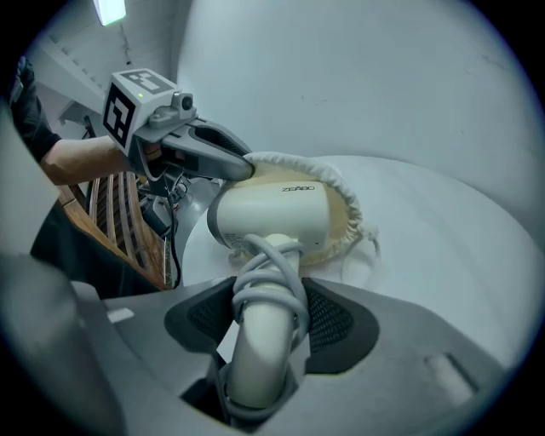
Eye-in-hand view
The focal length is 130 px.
Prompt: Between the spot at column 355, row 130 and the spot at column 192, row 198, what's closest to the camera?
Response: spot at column 355, row 130

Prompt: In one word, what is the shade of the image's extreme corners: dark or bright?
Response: Dark

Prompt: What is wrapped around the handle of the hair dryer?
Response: Its grey power cord

Prompt: Please verify whether the lens is less than 180 cm from the spot at column 188, row 212. Write 1 for yes and 0 for no.
Response: 0

Prompt: closer to camera: the white hair dryer at column 272, row 212 or the spot at column 384, row 180?
Response: white hair dryer at column 272, row 212

Prompt: camera to the spot at column 239, row 192 distance pls
Give it in cm. Leave out the unit.
Response: 11.0

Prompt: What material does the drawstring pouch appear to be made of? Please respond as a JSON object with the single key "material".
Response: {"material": "fabric"}

